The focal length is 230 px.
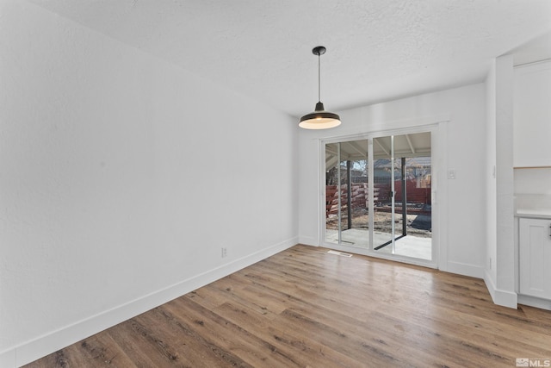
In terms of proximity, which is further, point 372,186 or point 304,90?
point 372,186

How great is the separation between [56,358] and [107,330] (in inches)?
13.9

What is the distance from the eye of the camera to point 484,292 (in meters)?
2.68

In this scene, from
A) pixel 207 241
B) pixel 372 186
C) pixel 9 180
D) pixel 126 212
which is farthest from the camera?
pixel 372 186

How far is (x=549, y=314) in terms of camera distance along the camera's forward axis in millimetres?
2250

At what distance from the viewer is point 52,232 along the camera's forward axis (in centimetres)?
182

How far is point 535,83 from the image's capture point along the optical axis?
257 cm

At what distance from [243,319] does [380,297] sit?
152cm

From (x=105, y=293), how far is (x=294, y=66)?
116 inches

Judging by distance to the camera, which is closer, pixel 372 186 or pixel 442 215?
pixel 442 215

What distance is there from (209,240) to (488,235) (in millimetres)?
3497

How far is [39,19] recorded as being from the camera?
1.77 m

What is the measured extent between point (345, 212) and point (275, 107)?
2.37 m

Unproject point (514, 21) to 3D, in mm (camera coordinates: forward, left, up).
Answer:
(1921, -1978, 1340)

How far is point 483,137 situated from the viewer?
10.0 ft

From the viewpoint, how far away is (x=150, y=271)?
2.42 m

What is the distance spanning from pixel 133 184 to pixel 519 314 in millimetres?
3970

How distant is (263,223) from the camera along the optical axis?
12.9ft

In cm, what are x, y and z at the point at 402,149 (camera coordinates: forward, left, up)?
(380, -208, 56)

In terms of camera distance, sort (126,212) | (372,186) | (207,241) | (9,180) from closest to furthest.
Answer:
(9,180), (126,212), (207,241), (372,186)

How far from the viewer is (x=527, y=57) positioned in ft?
8.05

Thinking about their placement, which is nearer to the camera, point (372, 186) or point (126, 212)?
point (126, 212)

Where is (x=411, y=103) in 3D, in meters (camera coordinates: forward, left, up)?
(3.57, -2.10, 1.23)
